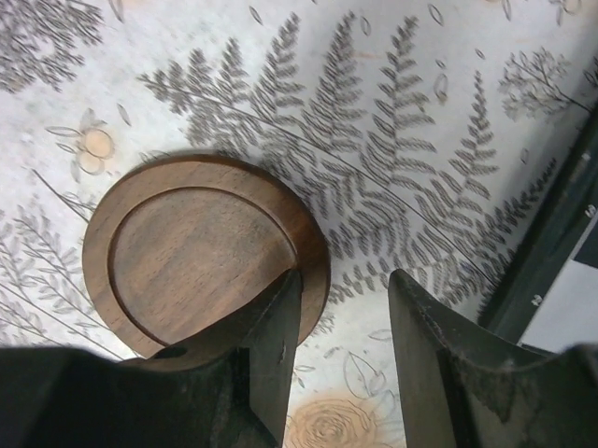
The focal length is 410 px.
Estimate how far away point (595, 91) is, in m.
0.14
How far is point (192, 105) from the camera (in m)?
0.13
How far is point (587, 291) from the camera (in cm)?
14.3
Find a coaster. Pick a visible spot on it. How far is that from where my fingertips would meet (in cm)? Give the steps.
Where the fingertips would meet: pixel (344, 278), depth ≈ 14.9 cm
Coaster: pixel (201, 228), depth ≈ 14.3 cm
Forward = object depth - fingertip depth = 14.3 - 14.9 = -0.6 cm
Right of the fingertips ≈ -5.1 cm
Down from the fingertips ≈ -1.8 cm
Straight-line distance = √(forward² + right² + down²) = √((-0.6)² + (-5.1)² + (-1.8)²) = 5.4 cm
